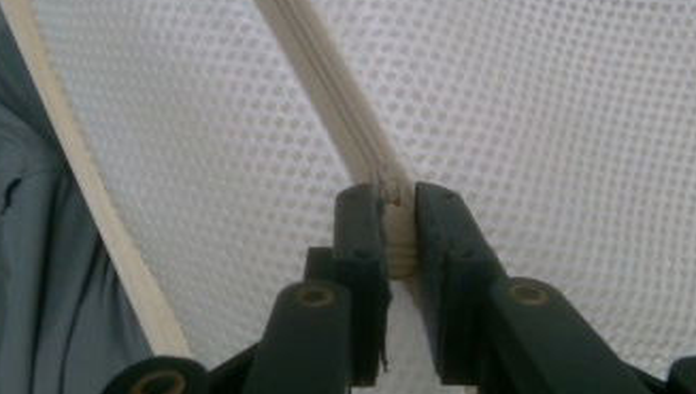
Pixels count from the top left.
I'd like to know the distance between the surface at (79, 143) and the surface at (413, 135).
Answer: Approximately 126 millimeters
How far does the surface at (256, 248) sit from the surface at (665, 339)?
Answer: Approximately 115 millimeters
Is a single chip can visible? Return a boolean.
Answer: False
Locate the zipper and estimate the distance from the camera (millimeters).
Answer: (313, 47), 129 millimeters
